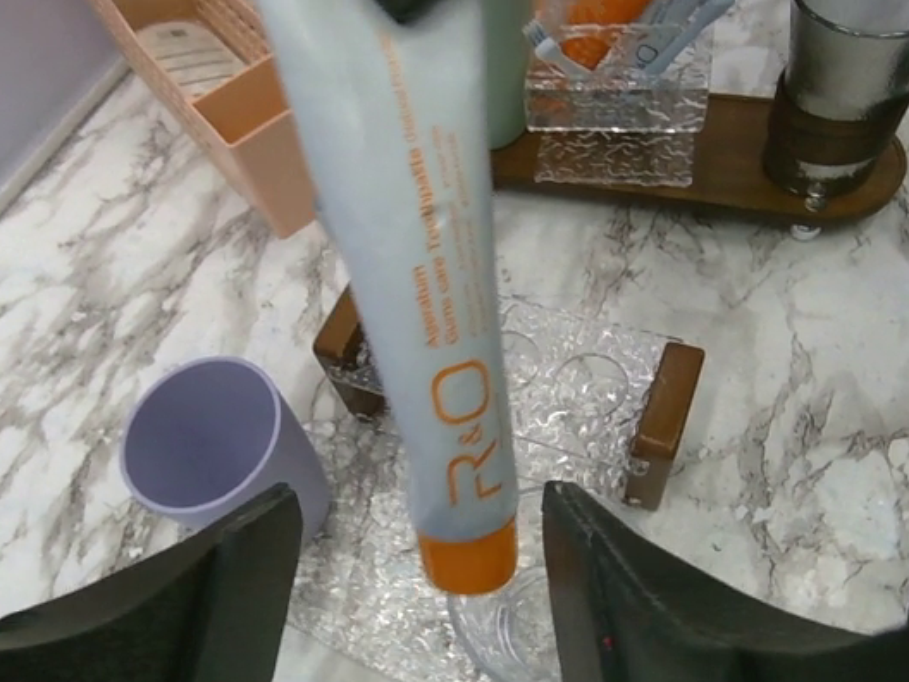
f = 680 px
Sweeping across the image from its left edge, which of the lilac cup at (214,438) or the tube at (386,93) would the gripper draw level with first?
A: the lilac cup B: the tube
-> A
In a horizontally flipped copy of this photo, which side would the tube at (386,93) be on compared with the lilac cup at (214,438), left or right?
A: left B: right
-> A
